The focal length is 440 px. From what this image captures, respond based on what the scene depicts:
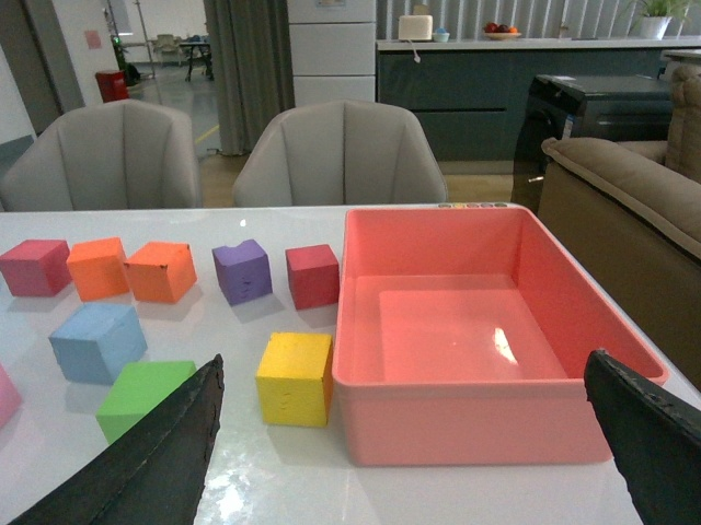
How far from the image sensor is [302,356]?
40.1cm

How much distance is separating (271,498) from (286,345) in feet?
0.426

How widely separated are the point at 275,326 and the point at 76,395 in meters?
0.224

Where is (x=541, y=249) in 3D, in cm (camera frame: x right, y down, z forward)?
(23.2, -2.2, 52.9)

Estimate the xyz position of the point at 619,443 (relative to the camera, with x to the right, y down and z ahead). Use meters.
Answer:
(0.054, 0.036, 0.088)

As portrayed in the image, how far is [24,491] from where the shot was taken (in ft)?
1.198

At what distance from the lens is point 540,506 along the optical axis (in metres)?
0.341

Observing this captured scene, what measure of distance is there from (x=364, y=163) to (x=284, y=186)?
0.203 metres

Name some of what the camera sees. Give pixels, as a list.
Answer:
- sofa (646,186)

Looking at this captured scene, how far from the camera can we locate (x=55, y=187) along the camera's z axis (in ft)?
3.384

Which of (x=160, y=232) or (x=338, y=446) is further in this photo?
(x=160, y=232)

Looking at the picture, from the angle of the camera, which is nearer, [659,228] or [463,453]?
[463,453]

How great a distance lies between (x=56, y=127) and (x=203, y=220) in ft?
1.626

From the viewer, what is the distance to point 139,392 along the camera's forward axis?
1.223 feet

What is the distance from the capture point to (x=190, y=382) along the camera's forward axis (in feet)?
0.290

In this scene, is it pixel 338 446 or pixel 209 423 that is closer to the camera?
pixel 209 423

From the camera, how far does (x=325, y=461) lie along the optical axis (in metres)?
0.382

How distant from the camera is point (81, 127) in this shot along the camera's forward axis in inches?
39.97
